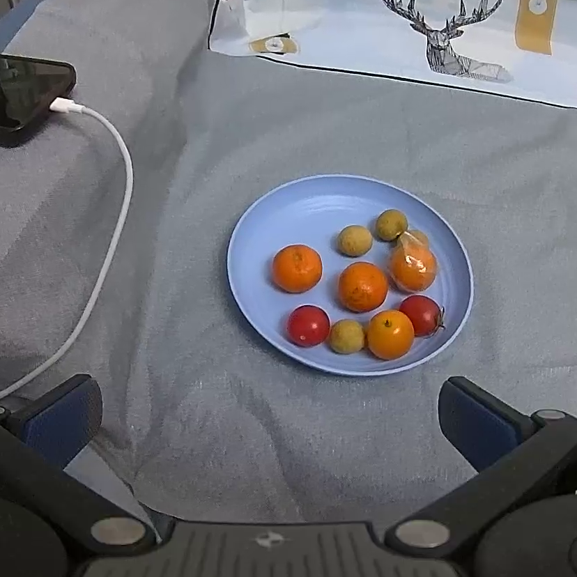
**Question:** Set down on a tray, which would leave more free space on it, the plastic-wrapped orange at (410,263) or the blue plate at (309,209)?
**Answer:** the plastic-wrapped orange

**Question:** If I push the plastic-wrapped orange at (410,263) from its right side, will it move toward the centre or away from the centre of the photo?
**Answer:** toward the centre

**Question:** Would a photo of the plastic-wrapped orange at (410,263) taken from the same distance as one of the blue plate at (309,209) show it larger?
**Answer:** no

